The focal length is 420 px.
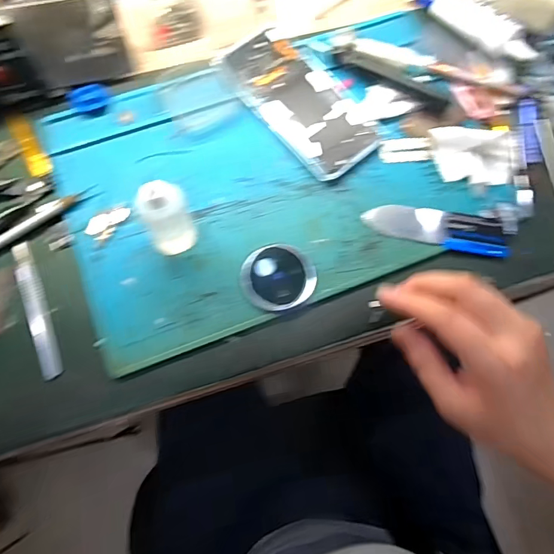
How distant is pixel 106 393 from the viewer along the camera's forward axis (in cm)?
31.8

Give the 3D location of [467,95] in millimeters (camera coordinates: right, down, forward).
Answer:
(183, -174, 402)

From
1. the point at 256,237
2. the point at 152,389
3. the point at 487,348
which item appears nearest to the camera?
the point at 487,348

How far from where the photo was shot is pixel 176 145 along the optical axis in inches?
14.89

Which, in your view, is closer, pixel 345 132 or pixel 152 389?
pixel 152 389

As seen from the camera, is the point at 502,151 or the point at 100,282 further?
the point at 502,151

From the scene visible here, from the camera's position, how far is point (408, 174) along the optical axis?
38.6 centimetres

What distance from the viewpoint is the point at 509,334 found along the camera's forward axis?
0.26m

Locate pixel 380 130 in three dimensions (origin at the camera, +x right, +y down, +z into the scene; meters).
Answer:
(0.095, -0.135, 0.387)

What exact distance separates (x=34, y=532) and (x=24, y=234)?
0.45m

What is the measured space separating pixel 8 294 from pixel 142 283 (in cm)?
10.8

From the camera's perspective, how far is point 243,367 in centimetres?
33.3

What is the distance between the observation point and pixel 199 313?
1.116 ft

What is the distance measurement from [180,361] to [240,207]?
0.456ft

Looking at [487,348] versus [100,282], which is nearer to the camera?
[487,348]

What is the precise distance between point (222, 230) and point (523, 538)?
1.04m

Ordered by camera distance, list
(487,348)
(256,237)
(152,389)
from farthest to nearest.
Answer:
(256,237)
(152,389)
(487,348)

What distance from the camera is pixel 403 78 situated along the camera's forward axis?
15.65 inches

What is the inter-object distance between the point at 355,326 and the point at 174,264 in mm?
158

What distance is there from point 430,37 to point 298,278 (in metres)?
0.29

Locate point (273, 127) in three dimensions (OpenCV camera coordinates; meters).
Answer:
(-0.004, -0.134, 0.378)

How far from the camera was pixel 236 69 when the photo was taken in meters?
0.40

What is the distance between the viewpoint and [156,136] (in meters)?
0.38
